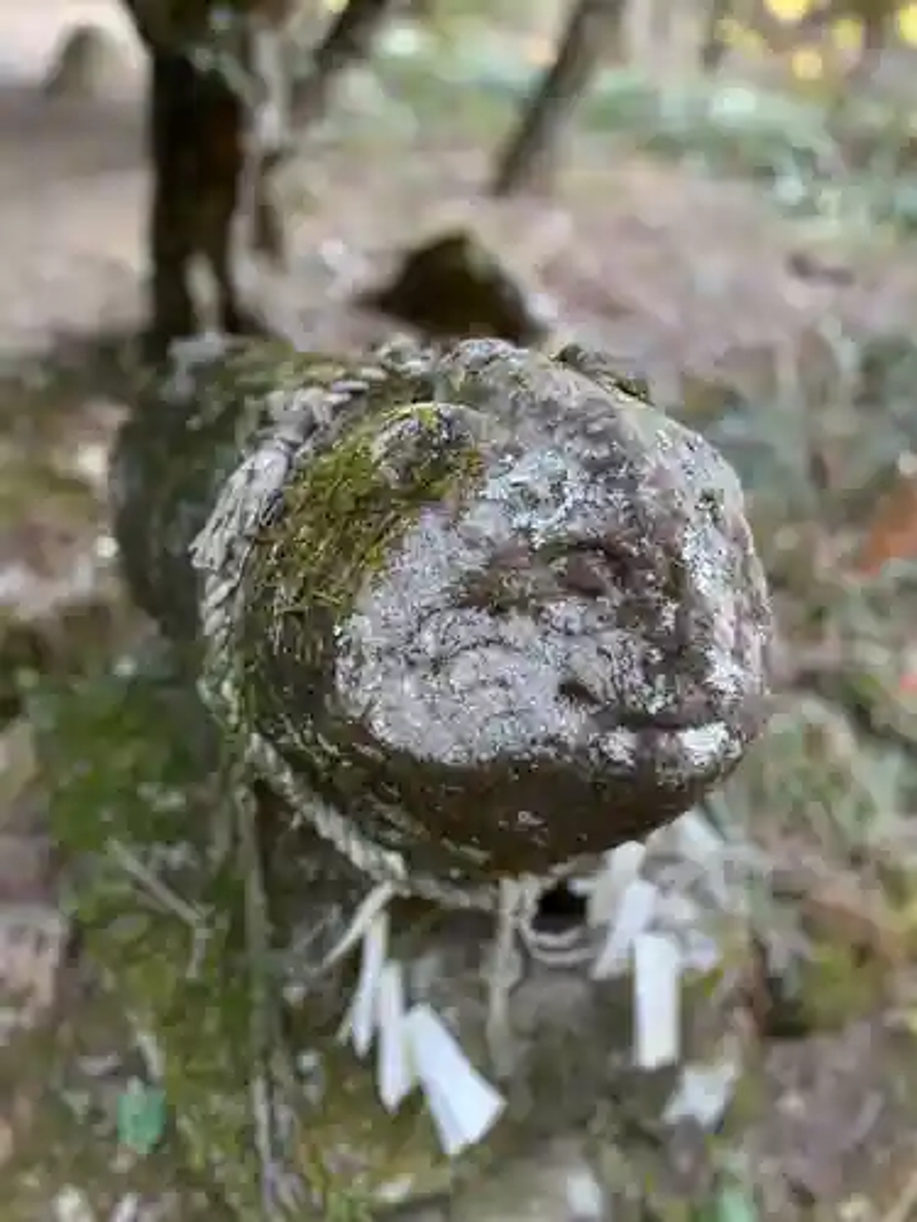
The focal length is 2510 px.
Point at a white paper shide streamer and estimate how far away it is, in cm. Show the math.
Position in the image: (414, 1049)
Endpoints: (348, 939), (475, 1142)
Apparent span = √((475 - 348)² + (1142 - 939)²) = 239 px
True span ≈ 13.0 cm
Depth = focal length · true span / apparent span = 2510 · 13.0 / 239 = 136.5 cm
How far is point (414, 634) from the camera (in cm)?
105.9
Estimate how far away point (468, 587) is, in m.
1.057
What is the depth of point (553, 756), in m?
1.041
